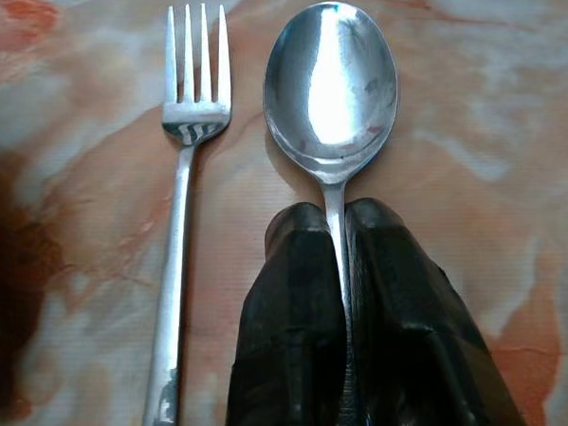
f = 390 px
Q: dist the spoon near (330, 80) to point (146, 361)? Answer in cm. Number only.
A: 9.7
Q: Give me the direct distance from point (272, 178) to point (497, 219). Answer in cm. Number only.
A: 6.9
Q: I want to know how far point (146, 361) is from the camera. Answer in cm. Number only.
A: 9.6
